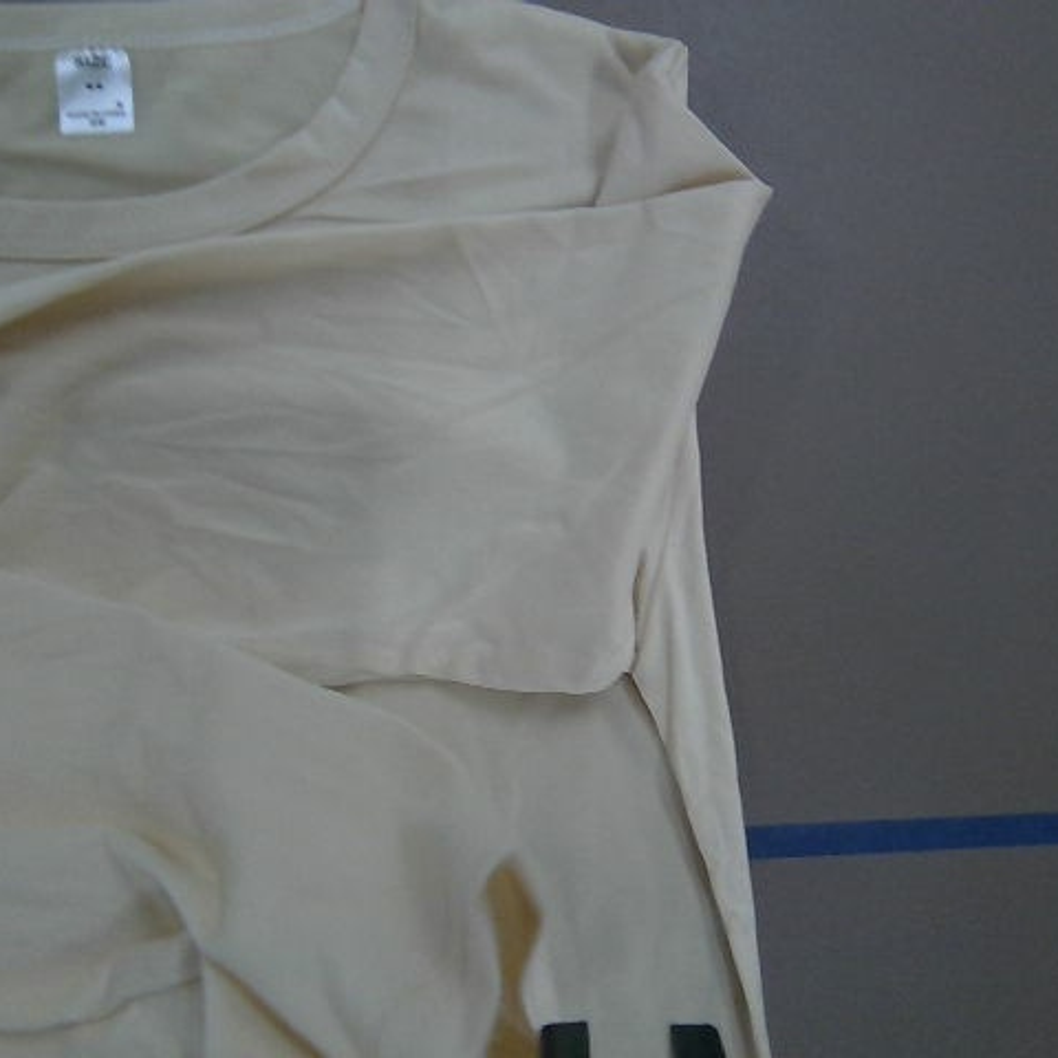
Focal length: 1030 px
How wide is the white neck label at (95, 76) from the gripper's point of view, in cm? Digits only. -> 2.1
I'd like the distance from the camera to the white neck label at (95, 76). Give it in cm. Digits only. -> 30.2
